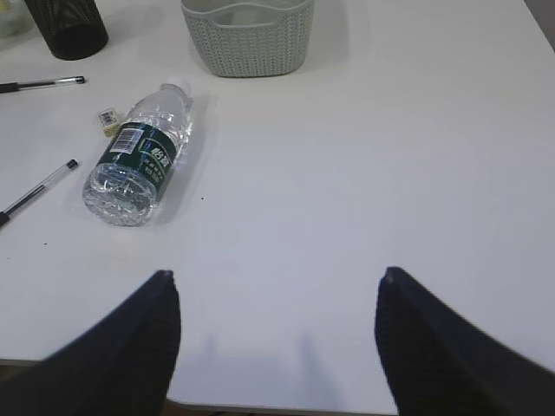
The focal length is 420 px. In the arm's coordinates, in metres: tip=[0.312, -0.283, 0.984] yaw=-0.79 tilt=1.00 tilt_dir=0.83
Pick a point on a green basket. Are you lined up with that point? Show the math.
Green basket: at (246, 35)
Spot straight below the gripper: (291, 393)
Offset right in the picture ≈ -0.038 m
Offset up in the picture ≈ 0.358 m
Picture right, in the arm's axes = (cos(yaw), sin(yaw)) = (cos(-0.79), sin(-0.79)) = (0.704, -0.710)
Picture up, in the arm's axes = (-sin(yaw), cos(yaw)) = (0.710, 0.704)
Move = offset right × picture right + offset up × picture up = -0.038 × (0.704, -0.710) + 0.358 × (0.710, 0.704) = (0.227, 0.279) m
Target = tip + move = (0.312, -0.283) + (0.227, 0.279) = (0.539, -0.004) m
Distance to move = √(0.227² + 0.279²) = 0.360 m
Lined up (within 0.02 m)? 0.360 ≥ 0.02, so no
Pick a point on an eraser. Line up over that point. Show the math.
Eraser: at (107, 118)
Spot straight below the gripper: (291, 393)
Offset right in the picture ≈ -0.199 m
Offset up in the picture ≈ 0.290 m
Picture right, in the arm's axes = (cos(yaw), sin(yaw)) = (cos(-0.79), sin(-0.79)) = (0.704, -0.710)
Picture up, in the arm's axes = (-sin(yaw), cos(yaw)) = (0.710, 0.704)
Move = offset right × picture right + offset up × picture up = -0.199 × (0.704, -0.710) + 0.290 × (0.710, 0.704) = (0.066, 0.345) m
Target = tip + move = (0.312, -0.283) + (0.066, 0.345) = (0.378, 0.062) m
Distance to move = √(0.066² + 0.345²) = 0.351 m
Lined up before moving (within 0.02 m)? 0.351 ≥ 0.02, so no
